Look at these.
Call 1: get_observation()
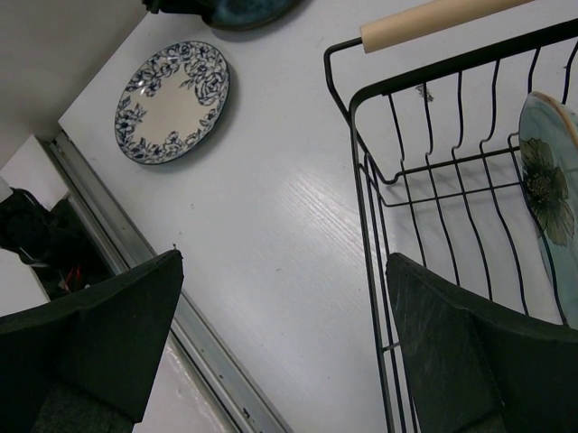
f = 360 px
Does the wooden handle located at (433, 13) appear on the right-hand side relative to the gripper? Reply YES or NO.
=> YES
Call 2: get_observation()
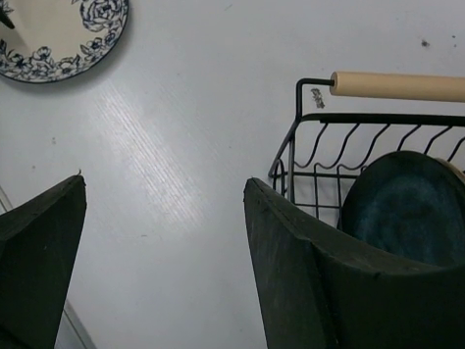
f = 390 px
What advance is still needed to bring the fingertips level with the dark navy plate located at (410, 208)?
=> ~0.090 m
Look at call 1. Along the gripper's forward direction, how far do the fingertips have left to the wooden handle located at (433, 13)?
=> ~0.158 m
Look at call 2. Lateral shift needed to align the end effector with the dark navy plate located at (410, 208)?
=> 0.212 m to the right
